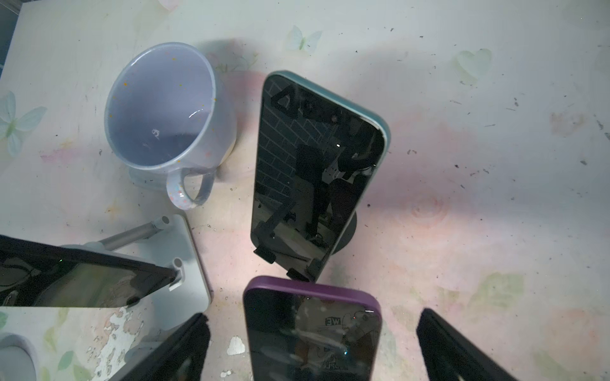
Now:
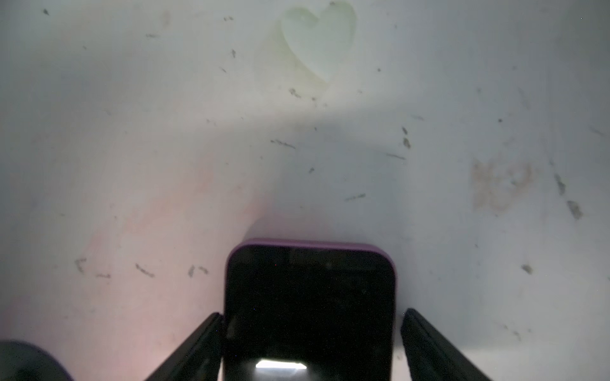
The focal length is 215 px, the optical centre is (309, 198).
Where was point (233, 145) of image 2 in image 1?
[432, 101]
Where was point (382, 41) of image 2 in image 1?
[505, 64]
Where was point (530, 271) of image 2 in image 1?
[585, 164]
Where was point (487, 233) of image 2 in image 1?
[560, 145]
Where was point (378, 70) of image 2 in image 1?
[503, 74]
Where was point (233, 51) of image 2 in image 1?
[435, 66]
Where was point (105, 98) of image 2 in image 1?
[377, 82]
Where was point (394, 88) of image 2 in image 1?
[510, 82]
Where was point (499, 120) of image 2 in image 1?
[565, 96]
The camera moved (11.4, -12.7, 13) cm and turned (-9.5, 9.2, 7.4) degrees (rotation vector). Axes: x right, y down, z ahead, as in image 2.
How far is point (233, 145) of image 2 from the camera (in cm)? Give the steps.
Same point in image 1: (432, 101)
Lens distortion: small
With the camera's turn undone = (432, 101) rotated by (9.5, -9.2, -7.4) degrees = (383, 50)
Shift in x = 383 - 233 = 150 px
Pixels from centre = 383 - 309 = 74 px
Depth = (focal length * move right - pixels from centre * move ahead) / shift = (215 * 11.4 - 74 * 13) / 150 = (2451 - 962) / 150 = 1489 / 150 = 9.9 cm
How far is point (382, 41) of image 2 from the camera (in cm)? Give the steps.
Same point in image 1: (505, 64)
Lens distortion: small, but non-square pixels can throw off triangulation
Estimated depth ~ 9.6 cm
